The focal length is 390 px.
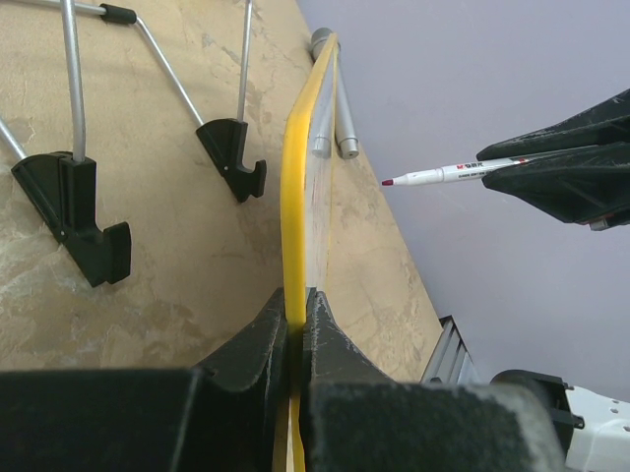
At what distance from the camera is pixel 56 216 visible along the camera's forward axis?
0.624ft

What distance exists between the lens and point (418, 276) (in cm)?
65.5

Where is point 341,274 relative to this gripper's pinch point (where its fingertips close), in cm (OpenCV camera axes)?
(3.0, 1.6, 28.5)

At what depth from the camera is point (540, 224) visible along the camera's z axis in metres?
0.604

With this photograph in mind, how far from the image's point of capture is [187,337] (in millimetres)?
239

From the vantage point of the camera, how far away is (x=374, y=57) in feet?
2.175

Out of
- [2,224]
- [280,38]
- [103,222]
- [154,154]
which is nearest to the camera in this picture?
[2,224]

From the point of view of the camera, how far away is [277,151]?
0.418 metres

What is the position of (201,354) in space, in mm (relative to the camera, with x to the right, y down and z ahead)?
(-76, 73, 242)

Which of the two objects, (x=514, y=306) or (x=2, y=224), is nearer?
(x=2, y=224)

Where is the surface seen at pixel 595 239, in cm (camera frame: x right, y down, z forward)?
(41.6, 0.0, 57.7)

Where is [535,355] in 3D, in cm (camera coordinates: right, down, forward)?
(36.4, 19.7, 64.5)

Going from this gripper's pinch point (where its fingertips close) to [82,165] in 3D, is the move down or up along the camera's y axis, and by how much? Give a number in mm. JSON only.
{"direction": "up", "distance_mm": 59}

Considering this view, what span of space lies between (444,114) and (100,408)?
2.227 feet

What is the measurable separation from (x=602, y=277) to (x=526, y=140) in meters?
0.494

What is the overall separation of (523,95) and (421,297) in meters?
0.350

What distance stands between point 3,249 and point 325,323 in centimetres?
16.2

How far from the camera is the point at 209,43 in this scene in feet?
1.272

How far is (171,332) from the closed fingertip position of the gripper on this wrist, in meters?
0.121

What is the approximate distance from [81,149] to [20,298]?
74 mm

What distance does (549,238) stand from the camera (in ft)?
1.977

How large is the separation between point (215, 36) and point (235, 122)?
0.160 metres

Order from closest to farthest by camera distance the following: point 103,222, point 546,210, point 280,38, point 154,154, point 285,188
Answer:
1. point 285,188
2. point 103,222
3. point 546,210
4. point 154,154
5. point 280,38

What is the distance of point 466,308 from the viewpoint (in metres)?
0.677

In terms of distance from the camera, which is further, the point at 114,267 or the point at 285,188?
the point at 114,267

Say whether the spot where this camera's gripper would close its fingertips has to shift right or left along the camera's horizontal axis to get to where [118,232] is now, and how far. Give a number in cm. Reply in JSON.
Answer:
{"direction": "left", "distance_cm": 9.2}

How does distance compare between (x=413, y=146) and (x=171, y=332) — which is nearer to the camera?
(x=171, y=332)
